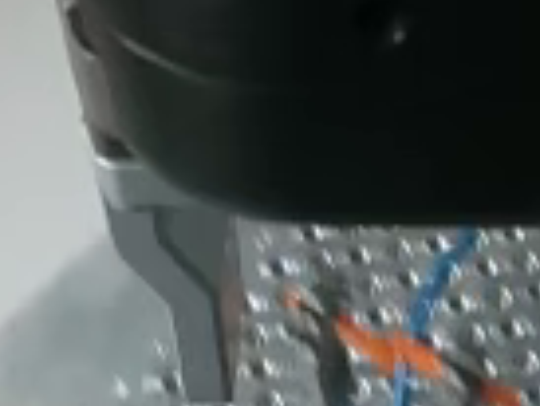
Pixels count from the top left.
Could you estimate how far the point at (143,301) is from the camera? In centimetres, please. Digits only. 40.5
depth from camera for the point at (1,124)
In centimetres, please. Digits only. 51.1
The point at (404,313) — depth? In centimetres, please. Digits only. 39.7
distance from camera to the point at (258,388)? In centimetres, please. Digits only. 37.7
What's the range from the camera to the point at (246,242)? In centimetres, please. Digits only. 42.4
